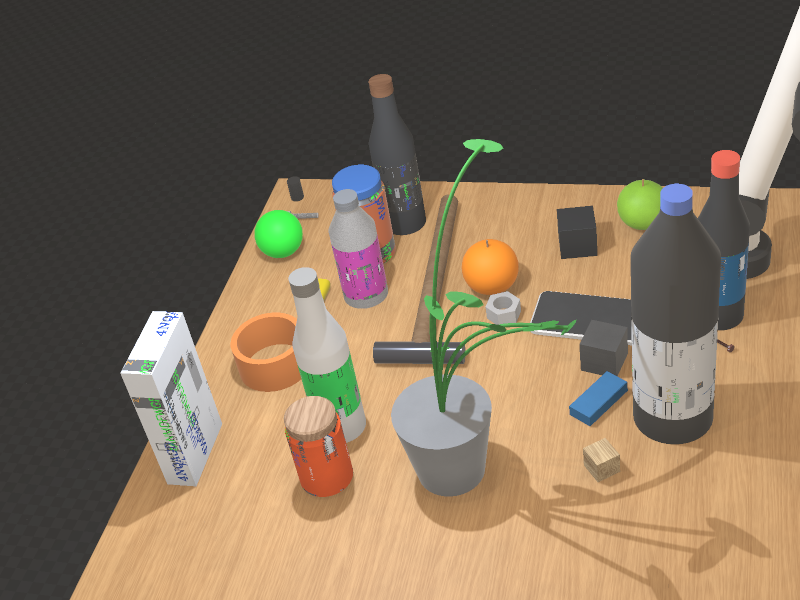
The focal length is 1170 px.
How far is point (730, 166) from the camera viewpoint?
4.164 ft

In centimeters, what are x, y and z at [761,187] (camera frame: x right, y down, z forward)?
(42.7, -13.3, 138.7)

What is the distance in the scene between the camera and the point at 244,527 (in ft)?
4.23

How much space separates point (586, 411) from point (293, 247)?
0.50 metres

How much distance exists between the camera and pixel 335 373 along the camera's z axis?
128.8cm

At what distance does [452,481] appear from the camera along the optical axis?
125.5cm

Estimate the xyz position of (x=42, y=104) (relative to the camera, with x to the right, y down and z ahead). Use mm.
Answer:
(-1074, -587, 3530)

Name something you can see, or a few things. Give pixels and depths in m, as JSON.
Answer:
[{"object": "block", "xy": [603, 348], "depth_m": 1.353}, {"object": "bottle", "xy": [324, 353], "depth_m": 1.268}]

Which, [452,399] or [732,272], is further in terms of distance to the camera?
[732,272]

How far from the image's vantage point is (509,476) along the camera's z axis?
1.29m

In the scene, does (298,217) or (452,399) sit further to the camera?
(298,217)

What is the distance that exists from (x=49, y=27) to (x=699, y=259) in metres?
3.26

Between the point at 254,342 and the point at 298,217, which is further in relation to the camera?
the point at 298,217

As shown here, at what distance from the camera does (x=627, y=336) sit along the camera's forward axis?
1.38 m

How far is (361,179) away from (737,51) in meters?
2.01

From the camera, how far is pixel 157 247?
2.91 metres

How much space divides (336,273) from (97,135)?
1970mm

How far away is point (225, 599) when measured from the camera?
1.22 m
